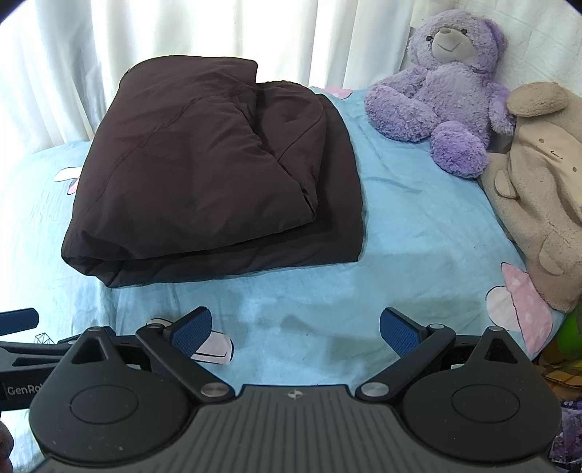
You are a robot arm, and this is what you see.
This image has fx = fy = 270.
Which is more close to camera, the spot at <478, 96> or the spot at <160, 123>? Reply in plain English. It looks like the spot at <160, 123> is nearer.
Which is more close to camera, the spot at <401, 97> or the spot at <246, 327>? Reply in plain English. It looks like the spot at <246, 327> is nearer.
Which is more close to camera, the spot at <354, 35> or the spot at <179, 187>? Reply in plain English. It looks like the spot at <179, 187> is nearer.
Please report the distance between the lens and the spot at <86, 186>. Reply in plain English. Close to 7.4 inches.
